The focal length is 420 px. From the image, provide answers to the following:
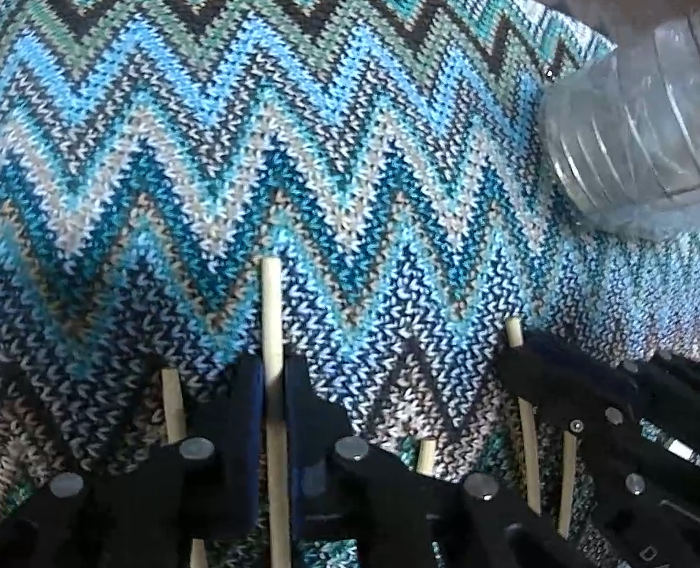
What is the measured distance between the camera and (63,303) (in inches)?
3.64

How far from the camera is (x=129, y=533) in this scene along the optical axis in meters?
0.054

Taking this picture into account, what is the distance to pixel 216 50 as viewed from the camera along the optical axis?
0.412 ft

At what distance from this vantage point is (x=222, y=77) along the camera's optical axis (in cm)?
12.5

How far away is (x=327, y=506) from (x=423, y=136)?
12.9cm

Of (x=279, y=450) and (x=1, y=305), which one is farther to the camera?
(x=279, y=450)

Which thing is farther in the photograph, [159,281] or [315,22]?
[315,22]

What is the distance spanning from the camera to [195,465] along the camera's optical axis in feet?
0.241

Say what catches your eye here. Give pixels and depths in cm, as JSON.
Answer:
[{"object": "zigzag knitted cloth", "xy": [281, 125], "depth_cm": 13.0}]

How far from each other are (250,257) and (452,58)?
0.126 m

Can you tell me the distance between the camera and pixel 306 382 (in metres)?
0.109

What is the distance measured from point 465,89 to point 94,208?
0.496ft

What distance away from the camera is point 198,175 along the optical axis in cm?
11.8

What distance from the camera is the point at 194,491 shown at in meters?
0.071

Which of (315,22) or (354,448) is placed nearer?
(354,448)

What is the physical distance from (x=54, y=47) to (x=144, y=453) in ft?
0.444

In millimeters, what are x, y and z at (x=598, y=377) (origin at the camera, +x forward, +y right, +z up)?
(121, 84, -32)

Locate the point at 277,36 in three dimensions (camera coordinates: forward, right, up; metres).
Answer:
(0.134, -0.024, 0.091)
